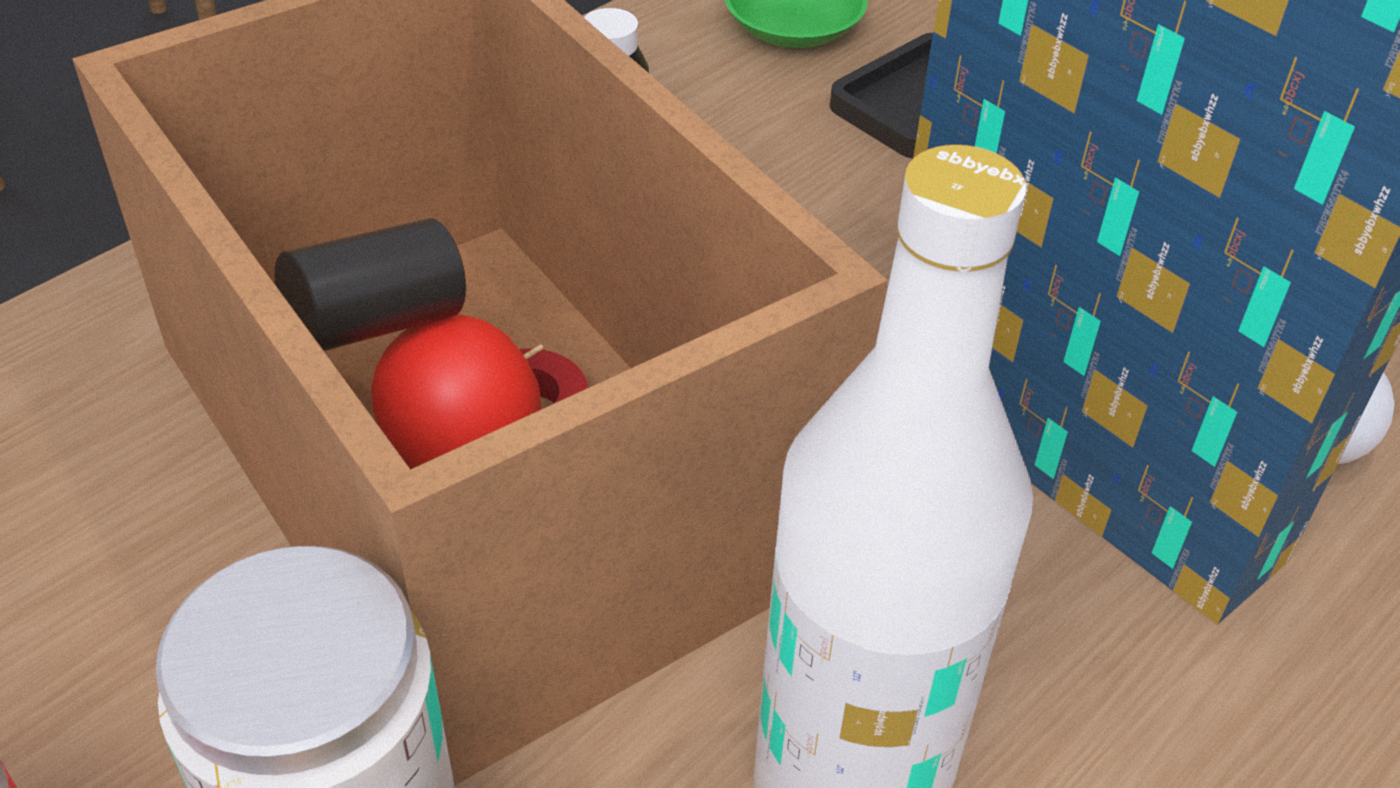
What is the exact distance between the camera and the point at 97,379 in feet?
2.407

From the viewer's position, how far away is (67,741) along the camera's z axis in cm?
59.2

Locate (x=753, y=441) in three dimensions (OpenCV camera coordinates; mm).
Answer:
(20, 18, 556)

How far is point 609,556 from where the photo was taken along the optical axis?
54.7cm

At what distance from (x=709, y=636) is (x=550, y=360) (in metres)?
0.168

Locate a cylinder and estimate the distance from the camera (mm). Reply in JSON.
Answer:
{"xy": [373, 282], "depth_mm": 597}

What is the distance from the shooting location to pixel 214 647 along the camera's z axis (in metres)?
0.457

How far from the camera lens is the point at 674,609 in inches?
23.58

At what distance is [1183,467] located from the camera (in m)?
0.617

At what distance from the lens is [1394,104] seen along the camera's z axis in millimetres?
469

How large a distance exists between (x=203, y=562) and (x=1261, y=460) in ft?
1.474

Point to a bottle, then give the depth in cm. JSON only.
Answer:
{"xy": [902, 511], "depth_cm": 41.8}

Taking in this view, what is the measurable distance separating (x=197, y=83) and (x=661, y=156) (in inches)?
8.34

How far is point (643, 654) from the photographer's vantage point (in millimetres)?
607

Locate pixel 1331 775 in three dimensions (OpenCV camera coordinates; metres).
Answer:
(0.254, 0.153, 0.596)

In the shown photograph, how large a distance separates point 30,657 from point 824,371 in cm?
35.3

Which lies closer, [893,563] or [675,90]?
[893,563]

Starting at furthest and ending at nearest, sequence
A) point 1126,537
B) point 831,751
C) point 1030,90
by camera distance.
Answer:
point 1126,537
point 1030,90
point 831,751

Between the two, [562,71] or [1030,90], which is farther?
[562,71]
